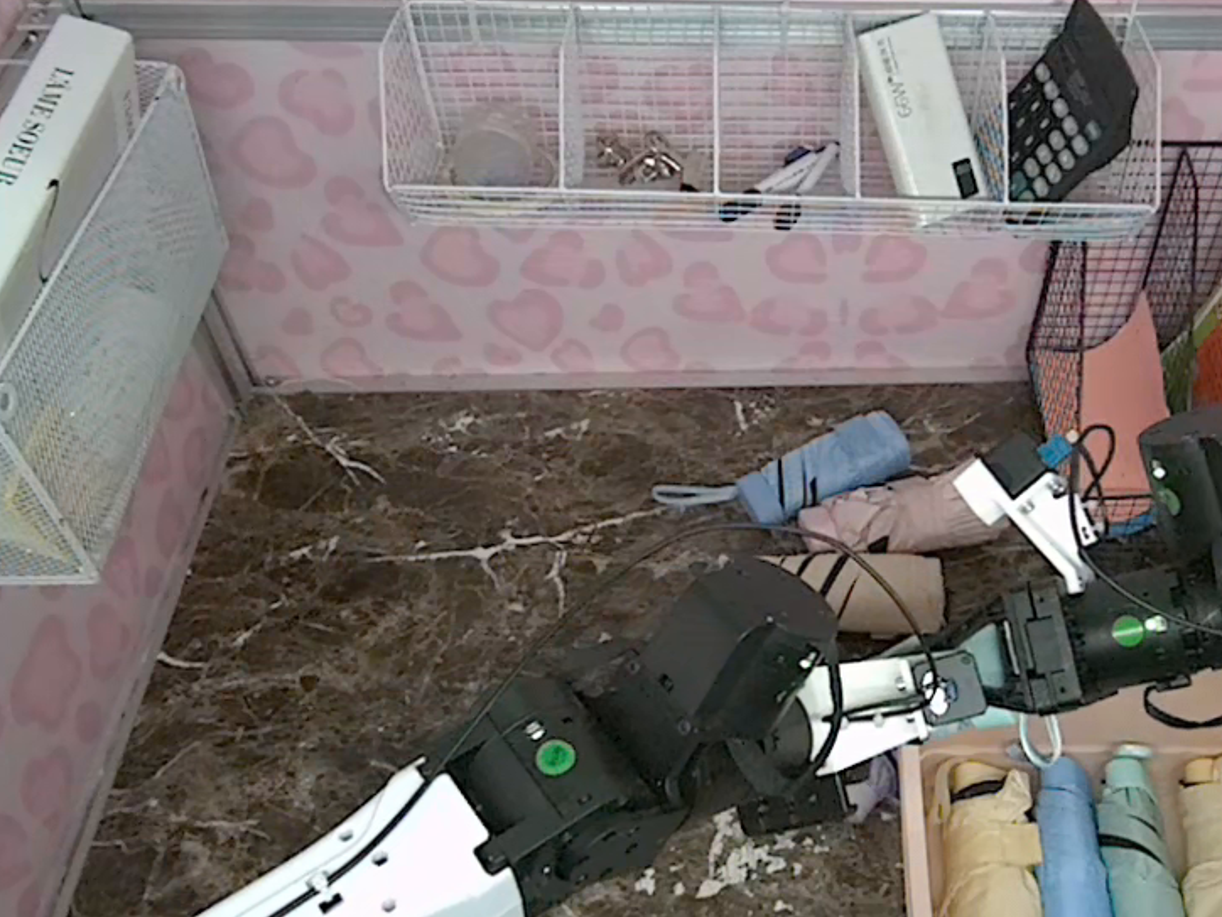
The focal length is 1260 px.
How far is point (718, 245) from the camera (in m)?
1.161
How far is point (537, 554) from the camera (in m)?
1.110
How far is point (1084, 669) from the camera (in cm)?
63.1
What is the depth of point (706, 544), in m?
1.111
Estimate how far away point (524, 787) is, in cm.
48.6
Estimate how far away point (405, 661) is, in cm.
103.7
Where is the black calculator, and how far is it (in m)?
(1067, 113), 0.936 m
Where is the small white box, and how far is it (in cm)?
(917, 85), 92.9 cm
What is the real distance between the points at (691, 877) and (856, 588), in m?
0.248
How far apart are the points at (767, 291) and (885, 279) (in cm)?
11.2
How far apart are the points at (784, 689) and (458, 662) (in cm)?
57.1
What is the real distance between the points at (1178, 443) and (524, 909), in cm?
35.6
